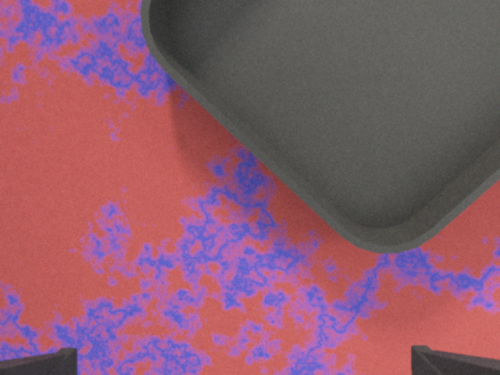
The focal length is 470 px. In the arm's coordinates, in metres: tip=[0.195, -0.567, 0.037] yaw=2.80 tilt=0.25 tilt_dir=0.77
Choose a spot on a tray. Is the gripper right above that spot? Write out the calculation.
Tray: at (349, 101)
Spot straight below the gripper: (273, 227)
Error right in the image ≈ 0.040 m
Error up in the image ≈ 0.069 m
Image right, in the arm's axes = (cos(yaw), sin(yaw)) = (cos(2.80), sin(2.80)) = (-0.942, 0.335)
Image up, in the arm's axes = (-sin(yaw), cos(yaw)) = (-0.335, -0.942)
Move = error right * image right + error up * image up = 0.040 * (-0.942, 0.335) + 0.069 * (-0.335, -0.942) = (-0.061, -0.052) m
Target = tip + move = (0.195, -0.567) + (-0.061, -0.052) = (0.134, -0.619) m
Length of the move = sqrt((-0.061)^2 + (-0.052)^2) = 0.080 m
Lined up (within 0.02 m)? 0.080 >= 0.02, so no
